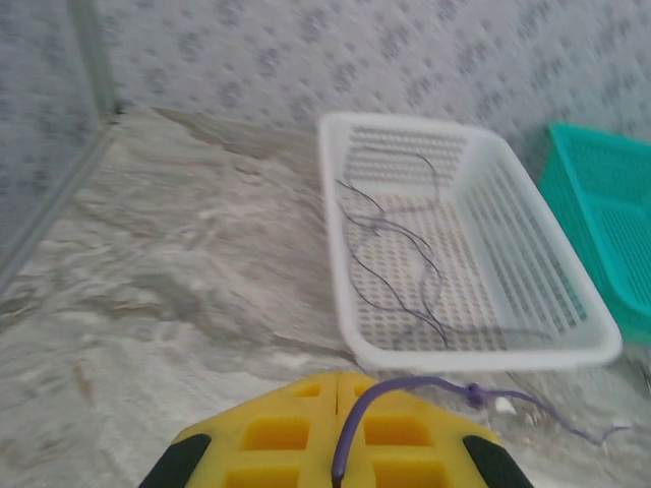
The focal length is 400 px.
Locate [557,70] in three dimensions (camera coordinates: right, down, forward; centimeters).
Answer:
(33.3, -25.5, 57.8)

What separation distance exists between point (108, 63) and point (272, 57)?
0.25 meters

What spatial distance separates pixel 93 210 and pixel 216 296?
0.20m

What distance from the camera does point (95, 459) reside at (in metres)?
0.32

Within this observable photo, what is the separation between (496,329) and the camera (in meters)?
0.46

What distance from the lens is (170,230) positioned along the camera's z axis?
1.587 feet

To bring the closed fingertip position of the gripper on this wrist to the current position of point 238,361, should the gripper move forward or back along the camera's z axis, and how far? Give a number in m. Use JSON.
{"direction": "forward", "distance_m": 0.300}

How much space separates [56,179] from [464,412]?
56.8cm

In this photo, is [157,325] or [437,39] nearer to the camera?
[157,325]

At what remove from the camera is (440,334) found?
0.44 m

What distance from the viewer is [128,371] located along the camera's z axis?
0.37 m

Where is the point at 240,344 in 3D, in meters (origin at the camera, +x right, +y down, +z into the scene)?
(-0.091, 0.101, 0.406)

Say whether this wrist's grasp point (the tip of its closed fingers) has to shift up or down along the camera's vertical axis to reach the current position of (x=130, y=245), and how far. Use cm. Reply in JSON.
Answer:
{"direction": "up", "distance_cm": 3.4}

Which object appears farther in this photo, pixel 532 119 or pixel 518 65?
pixel 532 119

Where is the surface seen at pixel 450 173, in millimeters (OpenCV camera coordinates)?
(176, -105, 587)

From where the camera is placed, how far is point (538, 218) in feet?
1.51

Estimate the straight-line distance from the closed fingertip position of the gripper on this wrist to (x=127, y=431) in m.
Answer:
0.33

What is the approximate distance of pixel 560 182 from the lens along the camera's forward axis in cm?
55.0

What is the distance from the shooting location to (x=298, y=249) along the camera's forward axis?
49.7 cm

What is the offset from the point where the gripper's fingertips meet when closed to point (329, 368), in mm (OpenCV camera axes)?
(-3, 91, 314)

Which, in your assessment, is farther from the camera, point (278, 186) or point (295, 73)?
point (295, 73)

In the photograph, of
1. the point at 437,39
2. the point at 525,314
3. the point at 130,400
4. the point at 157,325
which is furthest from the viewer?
the point at 437,39

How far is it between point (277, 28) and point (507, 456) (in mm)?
608

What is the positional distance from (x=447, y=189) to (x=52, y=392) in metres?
0.53

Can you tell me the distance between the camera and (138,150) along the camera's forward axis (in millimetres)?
565

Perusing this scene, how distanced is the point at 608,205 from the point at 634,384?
13.01 inches

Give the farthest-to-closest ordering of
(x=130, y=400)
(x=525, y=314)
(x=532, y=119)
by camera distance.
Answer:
(x=532, y=119) → (x=525, y=314) → (x=130, y=400)
